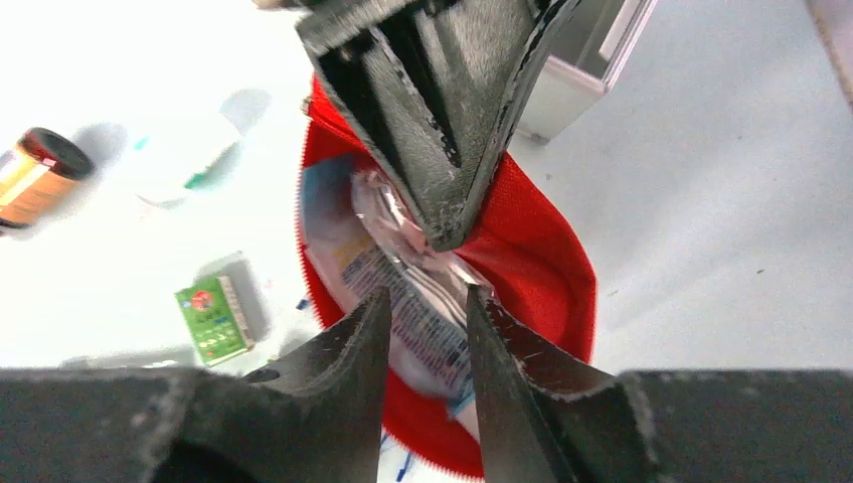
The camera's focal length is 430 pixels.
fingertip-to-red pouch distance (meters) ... 0.04
